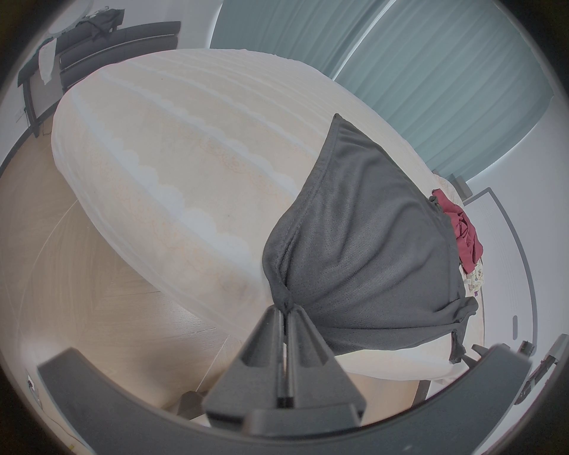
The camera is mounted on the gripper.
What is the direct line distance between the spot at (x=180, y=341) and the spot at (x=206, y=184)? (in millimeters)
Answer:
496 mm
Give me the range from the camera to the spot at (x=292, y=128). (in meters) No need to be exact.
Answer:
0.19 m
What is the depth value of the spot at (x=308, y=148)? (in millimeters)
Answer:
184 mm
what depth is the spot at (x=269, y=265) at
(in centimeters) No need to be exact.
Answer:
10 cm
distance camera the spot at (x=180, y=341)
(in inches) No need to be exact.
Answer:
13 in
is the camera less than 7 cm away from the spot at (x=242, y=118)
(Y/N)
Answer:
N
